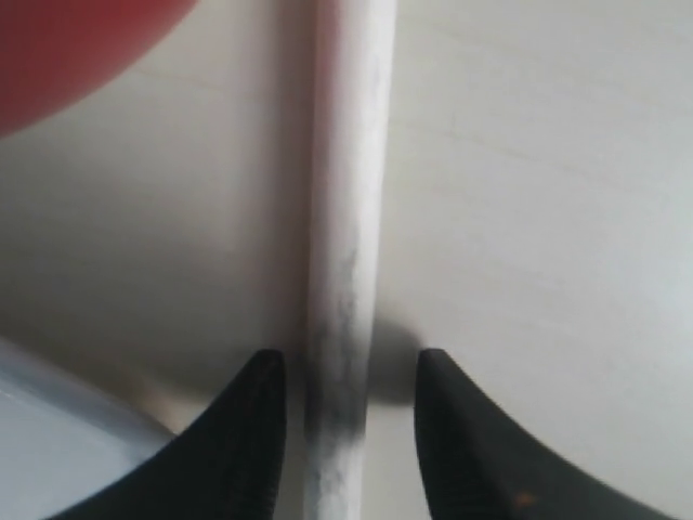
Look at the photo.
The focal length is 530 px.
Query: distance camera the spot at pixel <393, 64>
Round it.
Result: 10 cm.
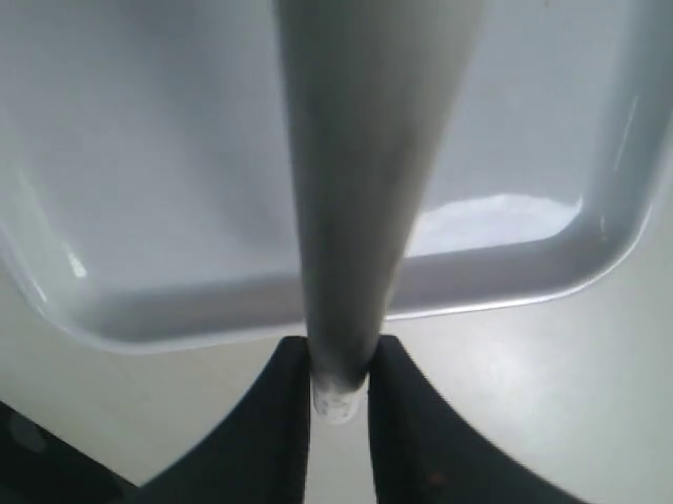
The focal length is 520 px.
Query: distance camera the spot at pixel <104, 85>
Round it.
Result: 13 cm.
